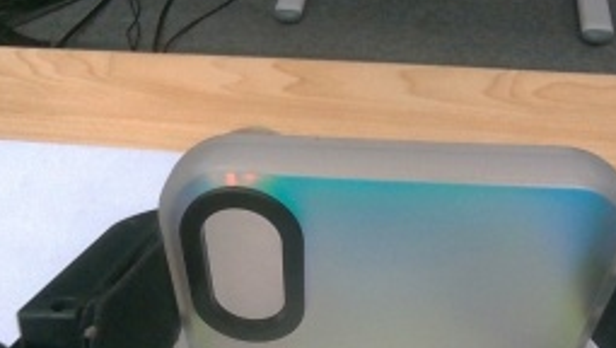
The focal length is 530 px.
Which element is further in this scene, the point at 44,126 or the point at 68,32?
the point at 68,32

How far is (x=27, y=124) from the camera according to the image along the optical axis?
319 millimetres

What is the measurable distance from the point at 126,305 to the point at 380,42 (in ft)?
4.20

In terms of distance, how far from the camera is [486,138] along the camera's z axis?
0.932 ft

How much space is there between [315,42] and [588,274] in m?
1.28

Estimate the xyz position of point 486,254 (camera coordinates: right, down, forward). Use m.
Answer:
(0.026, 0.012, 0.074)

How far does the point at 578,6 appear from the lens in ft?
4.19

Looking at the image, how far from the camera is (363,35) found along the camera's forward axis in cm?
131.1

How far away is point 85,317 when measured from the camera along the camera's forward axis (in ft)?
0.21

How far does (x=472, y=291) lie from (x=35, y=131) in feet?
1.00

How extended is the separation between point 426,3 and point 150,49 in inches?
27.66

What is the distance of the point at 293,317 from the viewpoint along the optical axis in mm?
81

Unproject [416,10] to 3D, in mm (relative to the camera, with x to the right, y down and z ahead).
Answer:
(278, -411, 1353)

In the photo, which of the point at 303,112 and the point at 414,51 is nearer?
the point at 303,112

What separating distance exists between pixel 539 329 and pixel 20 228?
0.791ft

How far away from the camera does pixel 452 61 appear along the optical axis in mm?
1233

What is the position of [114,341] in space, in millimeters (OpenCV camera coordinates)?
(-26, 23, 70)

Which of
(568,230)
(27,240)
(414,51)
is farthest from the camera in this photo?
(414,51)

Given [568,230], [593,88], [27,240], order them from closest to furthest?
[568,230] → [27,240] → [593,88]

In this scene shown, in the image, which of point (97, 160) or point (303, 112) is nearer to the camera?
point (97, 160)

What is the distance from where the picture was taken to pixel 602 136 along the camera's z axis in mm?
284

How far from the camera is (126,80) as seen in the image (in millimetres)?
338
